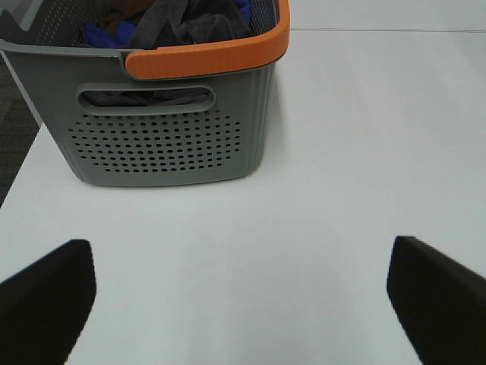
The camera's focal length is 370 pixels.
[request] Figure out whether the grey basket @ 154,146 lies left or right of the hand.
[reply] left
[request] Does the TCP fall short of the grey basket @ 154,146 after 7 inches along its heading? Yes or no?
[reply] yes
